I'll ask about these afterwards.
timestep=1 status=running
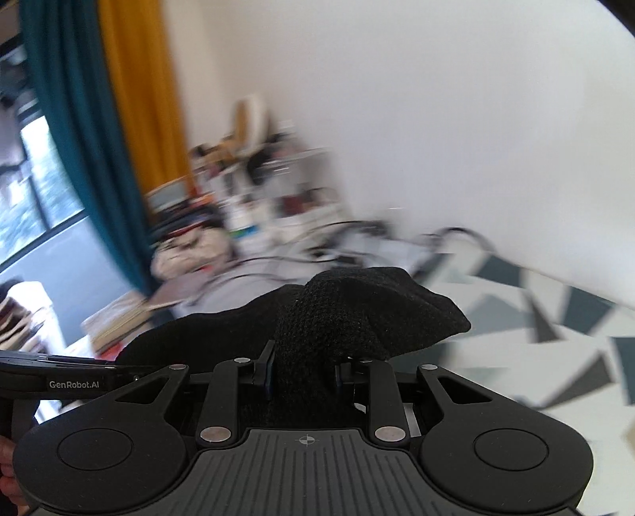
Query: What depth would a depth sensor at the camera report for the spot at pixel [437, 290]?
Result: Approximately 49.7 cm.
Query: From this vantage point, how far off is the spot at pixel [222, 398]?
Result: 7.1 cm, roughly.
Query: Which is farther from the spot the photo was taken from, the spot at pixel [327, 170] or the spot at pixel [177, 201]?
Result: Looks like the spot at pixel [177, 201].
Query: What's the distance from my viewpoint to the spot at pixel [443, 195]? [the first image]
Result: The depth is 53.6 cm.
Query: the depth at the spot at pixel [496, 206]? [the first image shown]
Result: About 44.6 cm.
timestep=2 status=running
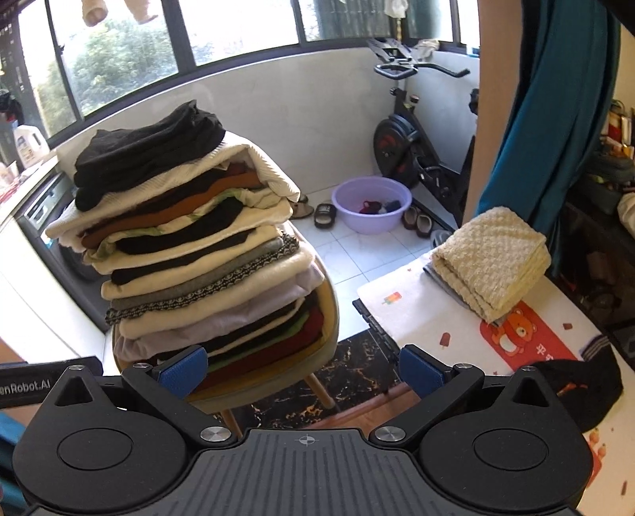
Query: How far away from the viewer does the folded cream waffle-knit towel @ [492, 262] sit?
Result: Somewhere near 59.9 cm.
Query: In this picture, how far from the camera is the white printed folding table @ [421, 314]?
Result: Around 59.7 cm.
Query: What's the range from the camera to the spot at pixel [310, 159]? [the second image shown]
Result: Approximately 191.0 cm.
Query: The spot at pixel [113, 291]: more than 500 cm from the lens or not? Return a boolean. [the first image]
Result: False
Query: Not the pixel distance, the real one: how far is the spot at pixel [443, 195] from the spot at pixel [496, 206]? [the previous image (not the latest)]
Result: They're about 11.9 cm apart.
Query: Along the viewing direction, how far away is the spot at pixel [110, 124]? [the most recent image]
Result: Somewhere near 129.4 cm.
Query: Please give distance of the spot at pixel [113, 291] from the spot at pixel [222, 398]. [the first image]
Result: 289.9 cm
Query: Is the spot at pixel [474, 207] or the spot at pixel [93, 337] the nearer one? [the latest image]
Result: It's the spot at pixel [474, 207].
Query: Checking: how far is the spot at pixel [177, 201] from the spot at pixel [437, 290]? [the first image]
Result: approx 104.2 cm
